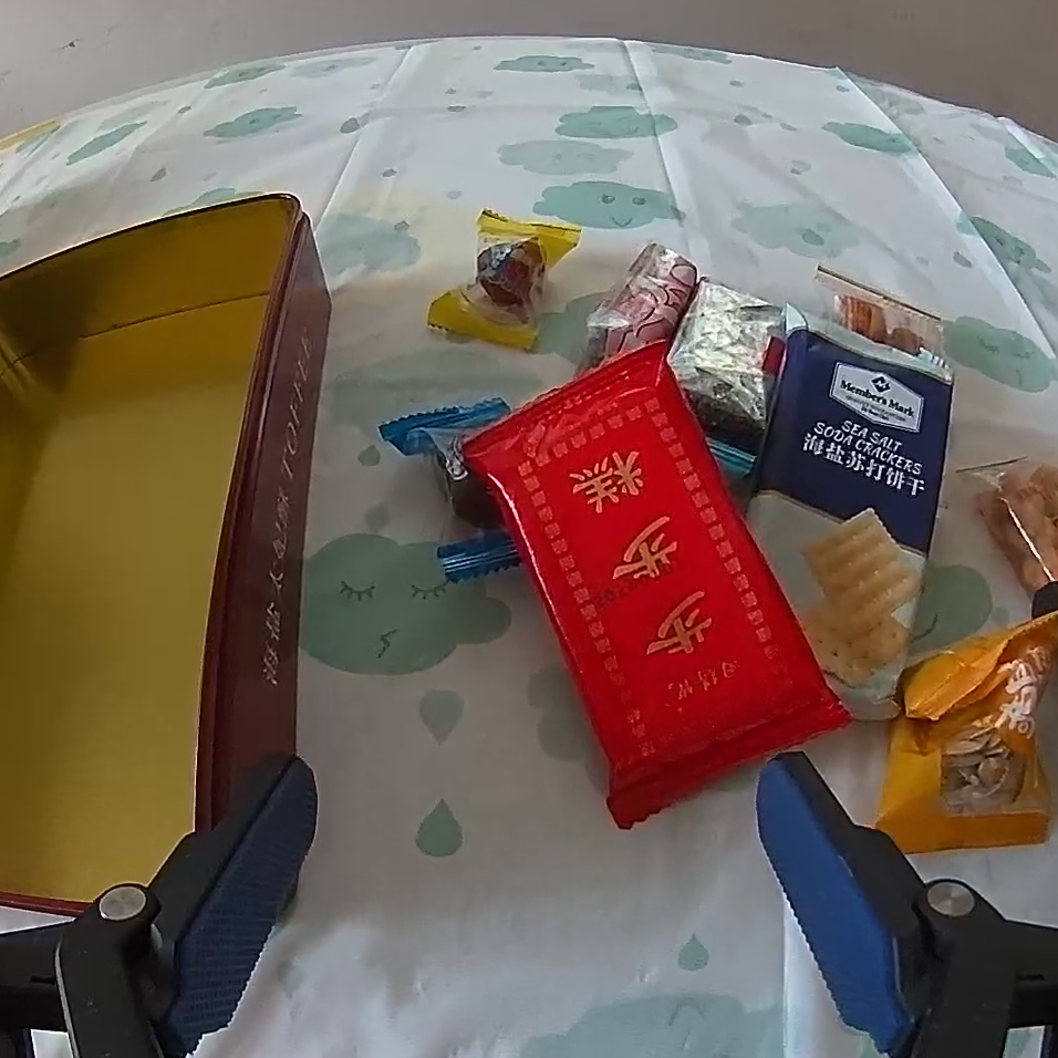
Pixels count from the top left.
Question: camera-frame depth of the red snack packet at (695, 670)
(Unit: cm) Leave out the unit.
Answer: 15.6

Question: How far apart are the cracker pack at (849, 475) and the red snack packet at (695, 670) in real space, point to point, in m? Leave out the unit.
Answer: 0.073

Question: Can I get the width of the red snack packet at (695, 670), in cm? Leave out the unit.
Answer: 5.2

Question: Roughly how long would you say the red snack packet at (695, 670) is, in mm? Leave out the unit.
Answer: 107

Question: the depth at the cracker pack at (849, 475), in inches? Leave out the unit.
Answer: 6.9

